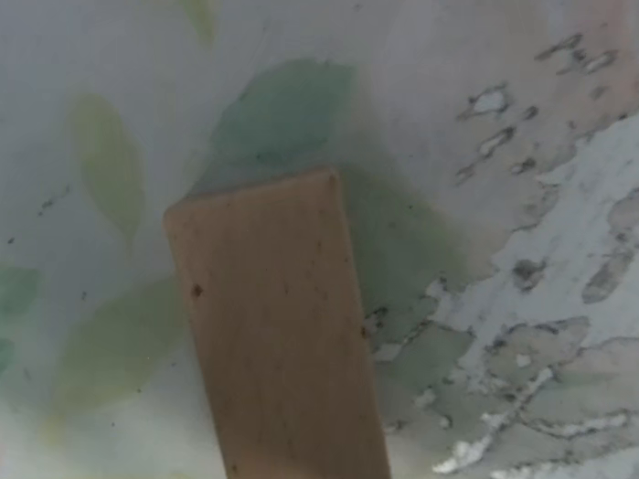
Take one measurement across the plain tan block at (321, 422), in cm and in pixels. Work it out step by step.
Physical span ≈ 2.8 cm
Edge pixels: (218, 441), (378, 412)
Span in pixels = sqrt((378 - 218)^2 + (441 - 412)^2) = 163 px
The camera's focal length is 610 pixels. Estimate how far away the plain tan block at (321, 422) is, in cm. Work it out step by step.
Distance = focal length * physical span / span in pixels = 610 * 2.8 / 163 = 10.5 cm
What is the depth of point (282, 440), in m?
0.106
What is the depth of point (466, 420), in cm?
11.9
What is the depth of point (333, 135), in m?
0.108
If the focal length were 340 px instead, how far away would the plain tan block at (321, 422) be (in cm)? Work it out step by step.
Distance = focal length * physical span / span in pixels = 340 * 2.8 / 163 = 5.8 cm
